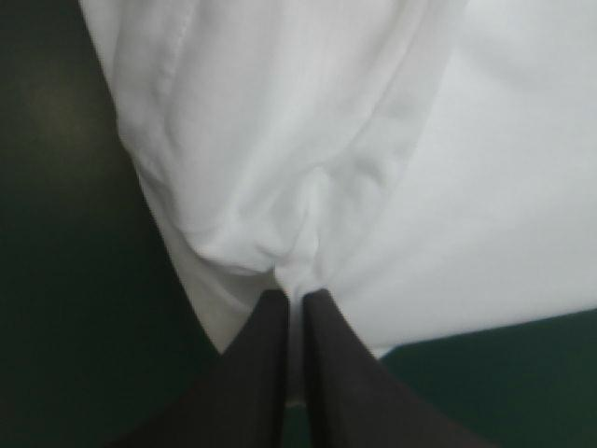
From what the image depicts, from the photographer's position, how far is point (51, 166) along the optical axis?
0.14 meters

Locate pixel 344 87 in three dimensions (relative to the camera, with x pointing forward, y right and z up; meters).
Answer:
(0.129, 0.014, 0.032)

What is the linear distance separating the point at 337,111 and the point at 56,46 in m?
0.08

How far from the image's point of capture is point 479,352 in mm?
182

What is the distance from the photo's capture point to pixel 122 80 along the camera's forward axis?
120 millimetres

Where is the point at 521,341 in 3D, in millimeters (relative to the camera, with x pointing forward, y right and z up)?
(182, 88, -55)

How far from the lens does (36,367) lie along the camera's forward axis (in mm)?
166

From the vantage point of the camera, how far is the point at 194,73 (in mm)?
118

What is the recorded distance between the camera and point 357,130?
0.13m

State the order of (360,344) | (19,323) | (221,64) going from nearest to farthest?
(360,344) → (221,64) → (19,323)

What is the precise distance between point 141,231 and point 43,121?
0.04 metres

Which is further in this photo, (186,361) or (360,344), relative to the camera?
(186,361)

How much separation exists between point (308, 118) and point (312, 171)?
0.01m

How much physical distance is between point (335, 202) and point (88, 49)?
0.08 metres

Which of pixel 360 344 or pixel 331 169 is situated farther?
pixel 331 169

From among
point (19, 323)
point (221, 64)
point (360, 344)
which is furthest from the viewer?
point (19, 323)

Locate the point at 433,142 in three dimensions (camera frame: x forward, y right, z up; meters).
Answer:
(0.142, 0.042, 0.018)

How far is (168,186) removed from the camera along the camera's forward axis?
0.400 feet

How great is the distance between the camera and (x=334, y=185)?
13.2 cm

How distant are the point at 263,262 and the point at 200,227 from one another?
1.9 centimetres

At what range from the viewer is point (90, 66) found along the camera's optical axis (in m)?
0.13

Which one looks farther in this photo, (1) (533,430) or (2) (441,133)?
(1) (533,430)
